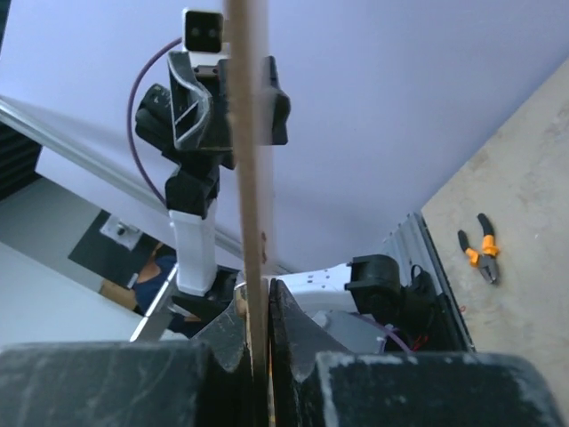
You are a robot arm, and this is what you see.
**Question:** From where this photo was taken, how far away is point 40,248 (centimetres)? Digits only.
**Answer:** 362.6

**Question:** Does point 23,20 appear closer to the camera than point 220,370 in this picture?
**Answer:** no

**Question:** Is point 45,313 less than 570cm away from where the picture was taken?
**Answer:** yes

